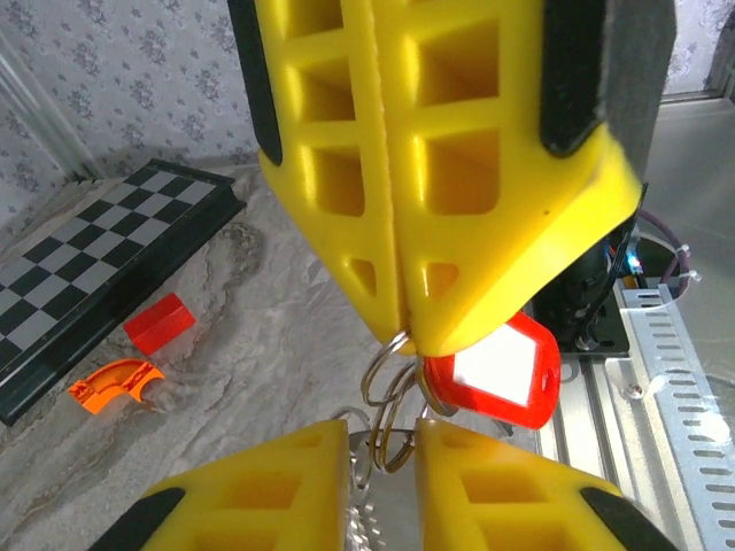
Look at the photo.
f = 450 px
Prompt: how far should the hand go to the side and up or down to be in front of the red-tagged key near (x=507, y=378)
Response: Roughly 2.5cm to the right and 1.6cm up.

Prompt: Estimate how far the red block sits to the left or right of the gripper tips.
Response: 22.1cm to the left to line up with the red block.

Prompt: How deep is the red block relative to the fingertips, in the gripper's pointing direction?
Response: Something like 31.6cm.

